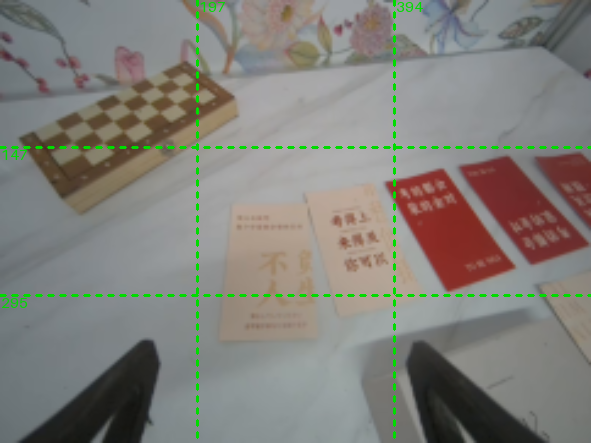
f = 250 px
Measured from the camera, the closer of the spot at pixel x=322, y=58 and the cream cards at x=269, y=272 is the cream cards at x=269, y=272.
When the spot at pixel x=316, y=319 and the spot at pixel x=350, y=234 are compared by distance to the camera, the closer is the spot at pixel x=316, y=319.
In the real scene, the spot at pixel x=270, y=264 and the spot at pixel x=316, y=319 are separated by seven centimetres, point to point.
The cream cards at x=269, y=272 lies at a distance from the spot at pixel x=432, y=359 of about nineteen centimetres.
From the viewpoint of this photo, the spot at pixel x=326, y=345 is twenty-three centimetres away.
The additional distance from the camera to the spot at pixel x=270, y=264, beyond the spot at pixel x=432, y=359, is eighteen centimetres.
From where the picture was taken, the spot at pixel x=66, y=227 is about twenty-seven centimetres away.
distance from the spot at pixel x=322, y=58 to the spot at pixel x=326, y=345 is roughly forty-nine centimetres
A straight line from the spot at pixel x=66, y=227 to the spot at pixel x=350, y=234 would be thirty-two centimetres long.
